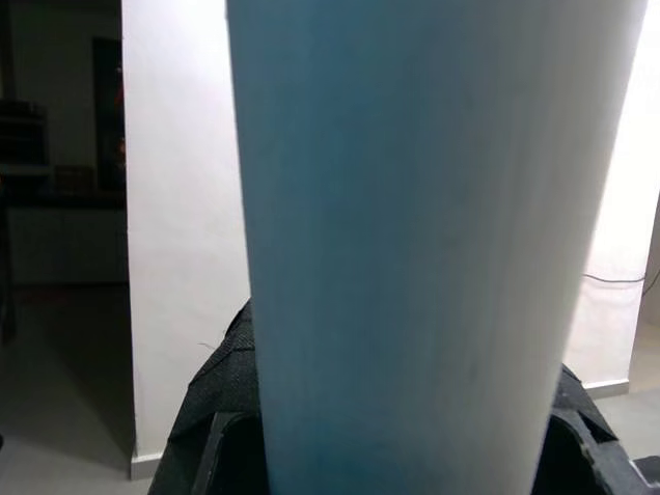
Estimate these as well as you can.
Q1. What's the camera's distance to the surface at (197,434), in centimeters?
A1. approximately 6.1 centimeters

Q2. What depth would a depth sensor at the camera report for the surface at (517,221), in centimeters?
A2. approximately 4.7 centimeters

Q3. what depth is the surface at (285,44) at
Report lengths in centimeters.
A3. approximately 4.4 centimeters

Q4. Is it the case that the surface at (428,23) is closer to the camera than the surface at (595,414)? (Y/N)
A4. Y

